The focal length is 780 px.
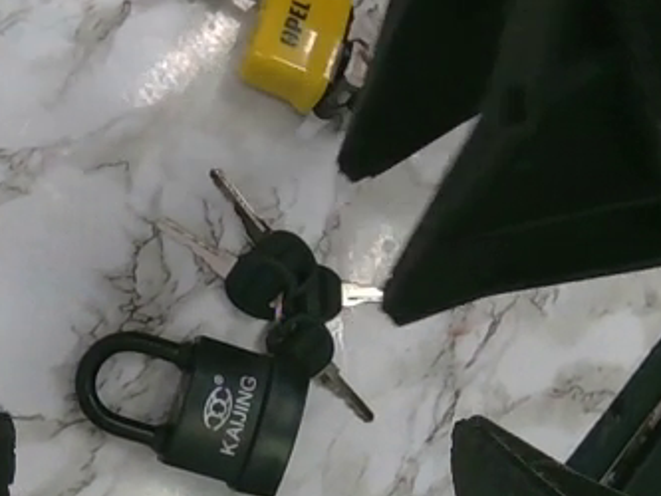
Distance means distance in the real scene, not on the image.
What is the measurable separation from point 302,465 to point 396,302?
0.14 meters

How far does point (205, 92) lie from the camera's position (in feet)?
1.10

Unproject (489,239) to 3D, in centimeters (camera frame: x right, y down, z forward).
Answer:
(4.0, -0.2, 20.5)

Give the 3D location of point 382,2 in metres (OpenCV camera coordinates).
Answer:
(0.023, -0.112, 0.377)

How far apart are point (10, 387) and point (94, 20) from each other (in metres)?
0.15

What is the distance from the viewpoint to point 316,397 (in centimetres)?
33.9

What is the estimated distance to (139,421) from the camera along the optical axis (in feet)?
1.00

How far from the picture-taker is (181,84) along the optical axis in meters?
0.33

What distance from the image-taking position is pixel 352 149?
10.35 inches

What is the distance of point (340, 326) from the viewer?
348 mm

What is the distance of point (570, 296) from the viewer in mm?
404

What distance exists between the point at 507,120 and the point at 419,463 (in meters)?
0.22

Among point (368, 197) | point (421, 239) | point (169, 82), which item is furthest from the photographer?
point (368, 197)

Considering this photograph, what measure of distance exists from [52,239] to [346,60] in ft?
0.47

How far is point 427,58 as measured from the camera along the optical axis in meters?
0.24

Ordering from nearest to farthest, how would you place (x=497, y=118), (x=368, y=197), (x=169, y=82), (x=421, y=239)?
(x=497, y=118) → (x=421, y=239) → (x=169, y=82) → (x=368, y=197)

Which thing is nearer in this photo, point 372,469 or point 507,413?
point 372,469

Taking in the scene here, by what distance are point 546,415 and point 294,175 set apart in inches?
6.85

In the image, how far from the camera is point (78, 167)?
308mm

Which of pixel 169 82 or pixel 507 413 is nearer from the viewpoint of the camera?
pixel 169 82

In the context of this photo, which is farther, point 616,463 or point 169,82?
point 616,463

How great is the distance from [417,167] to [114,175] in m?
0.14

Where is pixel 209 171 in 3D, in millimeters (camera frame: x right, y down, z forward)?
(-52, -32, 331)
